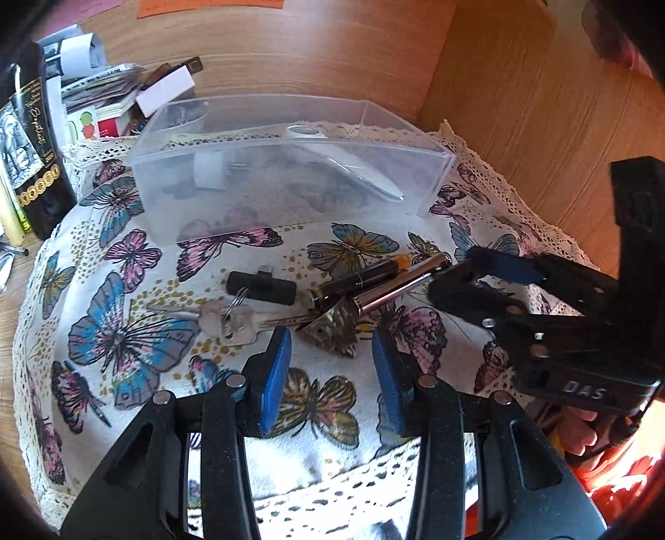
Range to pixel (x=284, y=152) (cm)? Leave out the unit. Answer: 14.2
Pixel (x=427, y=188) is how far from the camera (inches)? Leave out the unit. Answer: 8.8
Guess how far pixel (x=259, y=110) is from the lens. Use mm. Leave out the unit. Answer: 247
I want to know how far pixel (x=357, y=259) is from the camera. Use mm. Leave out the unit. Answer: 187
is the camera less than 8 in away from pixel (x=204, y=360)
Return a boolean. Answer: true
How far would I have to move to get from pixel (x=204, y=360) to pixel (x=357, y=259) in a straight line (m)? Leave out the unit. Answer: 0.125
